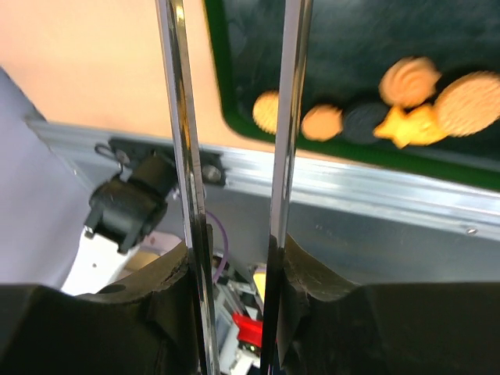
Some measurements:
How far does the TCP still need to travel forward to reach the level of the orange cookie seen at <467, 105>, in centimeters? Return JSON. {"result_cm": 11.8}
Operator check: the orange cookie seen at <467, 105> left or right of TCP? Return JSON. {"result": "right"}
